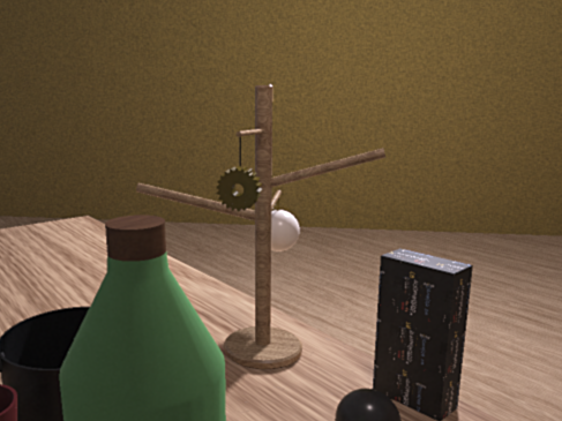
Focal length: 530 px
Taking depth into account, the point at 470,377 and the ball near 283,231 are 57.0 inches apart.
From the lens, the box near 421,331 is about 24.8 inches away.
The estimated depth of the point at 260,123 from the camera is 27.4 inches.
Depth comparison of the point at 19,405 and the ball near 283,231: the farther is the ball near 283,231.
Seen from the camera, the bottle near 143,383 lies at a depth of 9.3 inches.
